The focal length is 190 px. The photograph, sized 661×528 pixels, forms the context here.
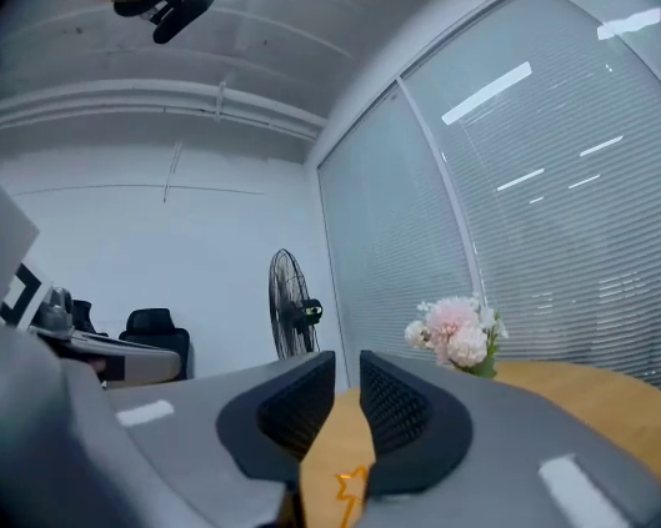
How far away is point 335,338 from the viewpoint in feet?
5.221

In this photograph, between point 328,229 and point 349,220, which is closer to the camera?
point 349,220

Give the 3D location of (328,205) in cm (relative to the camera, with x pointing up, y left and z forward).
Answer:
(53.9, 2.7, 168.6)

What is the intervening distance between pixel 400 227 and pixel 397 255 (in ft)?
0.525

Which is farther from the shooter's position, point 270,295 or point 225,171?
point 225,171

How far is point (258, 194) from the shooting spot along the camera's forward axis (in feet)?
5.722

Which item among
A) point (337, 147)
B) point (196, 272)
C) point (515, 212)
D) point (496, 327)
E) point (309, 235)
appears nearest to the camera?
point (496, 327)

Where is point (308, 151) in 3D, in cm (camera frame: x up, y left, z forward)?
(130.2, 27.8, 199.5)

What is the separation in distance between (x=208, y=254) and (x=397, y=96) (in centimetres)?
181.6

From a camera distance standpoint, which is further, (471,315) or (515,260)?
(515,260)

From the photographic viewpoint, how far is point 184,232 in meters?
1.354

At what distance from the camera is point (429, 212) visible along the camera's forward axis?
0.860 metres

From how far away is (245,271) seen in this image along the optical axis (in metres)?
1.534

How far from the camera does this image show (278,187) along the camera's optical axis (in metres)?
1.863

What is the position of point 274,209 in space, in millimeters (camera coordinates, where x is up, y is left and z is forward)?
(536, 556, 1788)

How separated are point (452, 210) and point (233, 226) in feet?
5.383

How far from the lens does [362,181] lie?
50.12 inches

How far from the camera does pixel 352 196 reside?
1.375m

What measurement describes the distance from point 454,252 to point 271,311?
131.0cm

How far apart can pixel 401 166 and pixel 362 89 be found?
2.914 ft

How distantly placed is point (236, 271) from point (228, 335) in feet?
1.684

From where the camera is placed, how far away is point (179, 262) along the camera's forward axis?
1.296 meters

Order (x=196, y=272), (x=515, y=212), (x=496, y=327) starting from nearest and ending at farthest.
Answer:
(x=496, y=327), (x=515, y=212), (x=196, y=272)
